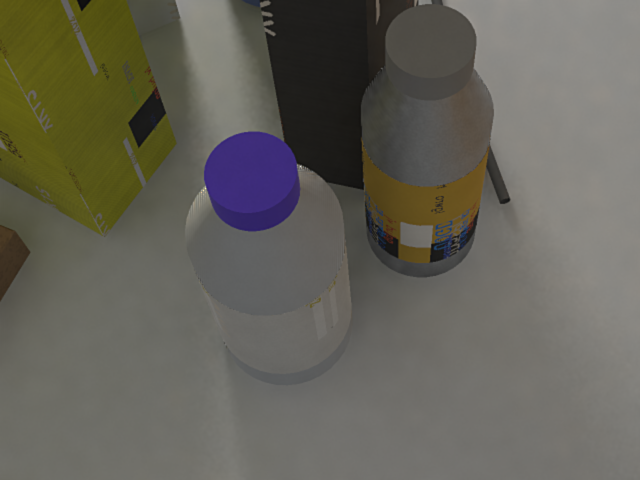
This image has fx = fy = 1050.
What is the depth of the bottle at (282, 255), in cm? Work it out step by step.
True size ≈ 5.4 cm
Opposite edges: (193, 266), (345, 249)
Apparent size = sqrt((345 - 193)^2 + (266 - 249)^2) = 153 px
Distance = focal length * true size / apparent size = 1050 * 5.4 / 153 = 37.1 cm
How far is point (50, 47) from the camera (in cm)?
37.3
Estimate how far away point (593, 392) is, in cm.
43.2
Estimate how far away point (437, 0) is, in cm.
51.8
